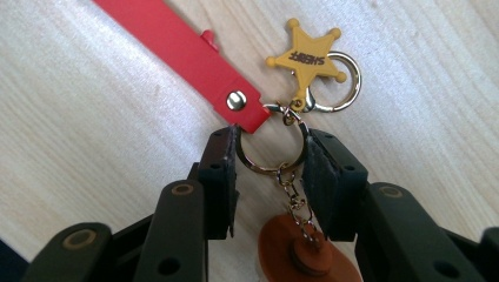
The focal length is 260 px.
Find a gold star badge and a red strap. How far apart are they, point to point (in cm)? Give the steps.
Gold star badge: at (305, 59), depth ≈ 9.6 cm
Red strap: at (186, 49), depth ≈ 9.6 cm
Gap across the image ≈ 4.5 cm
Depth gap = 9.6 − 9.6 = 0.0 cm
Straight-line distance = √(gap across the image² + depth gap²) = √(4.5² + 0.0²) = 4.5 cm
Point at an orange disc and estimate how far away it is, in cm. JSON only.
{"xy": [295, 261], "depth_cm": 8.1}
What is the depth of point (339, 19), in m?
0.096
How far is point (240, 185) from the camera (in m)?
0.113
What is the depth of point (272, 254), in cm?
8.3
